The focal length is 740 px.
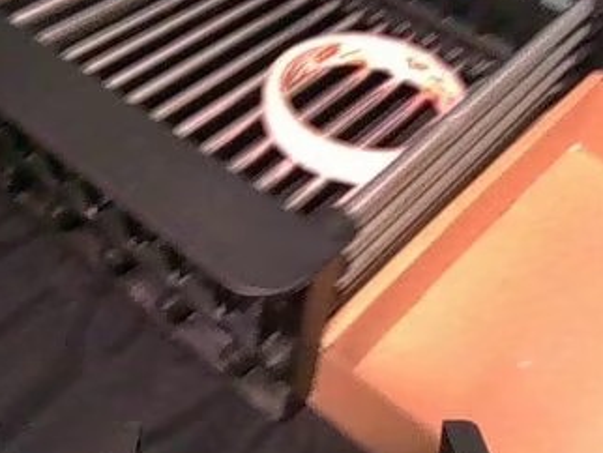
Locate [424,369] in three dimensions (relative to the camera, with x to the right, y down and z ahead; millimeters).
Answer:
(44, 52, 270)

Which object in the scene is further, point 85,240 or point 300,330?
point 85,240

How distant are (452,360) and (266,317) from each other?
0.276ft

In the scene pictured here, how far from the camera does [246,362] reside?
251 millimetres

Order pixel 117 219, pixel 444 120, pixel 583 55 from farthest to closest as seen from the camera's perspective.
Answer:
pixel 583 55, pixel 117 219, pixel 444 120

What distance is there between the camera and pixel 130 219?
26.9 centimetres

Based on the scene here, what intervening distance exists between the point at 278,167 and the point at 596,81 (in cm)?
14.7

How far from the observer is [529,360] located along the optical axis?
0.908 feet

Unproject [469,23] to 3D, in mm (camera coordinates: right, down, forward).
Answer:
(88, -107, 393)

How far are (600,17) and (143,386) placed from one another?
246 mm

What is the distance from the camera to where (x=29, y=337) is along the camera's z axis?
0.871 feet

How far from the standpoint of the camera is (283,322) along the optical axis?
0.211 meters

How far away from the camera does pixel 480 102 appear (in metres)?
0.255

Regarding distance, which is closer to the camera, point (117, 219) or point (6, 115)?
point (6, 115)

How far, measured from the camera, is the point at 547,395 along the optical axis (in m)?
0.268

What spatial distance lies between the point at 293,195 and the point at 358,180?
28 millimetres

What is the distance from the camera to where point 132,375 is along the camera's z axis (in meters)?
0.259

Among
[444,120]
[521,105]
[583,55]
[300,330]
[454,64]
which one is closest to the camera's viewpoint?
[300,330]

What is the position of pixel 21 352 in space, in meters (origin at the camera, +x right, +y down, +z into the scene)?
(-0.101, 0.046, 0.261)

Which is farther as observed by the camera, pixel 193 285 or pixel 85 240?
pixel 85 240

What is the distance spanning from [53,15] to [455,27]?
0.203 m

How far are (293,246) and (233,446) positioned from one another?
0.090 m

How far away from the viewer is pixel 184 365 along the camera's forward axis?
0.865 feet
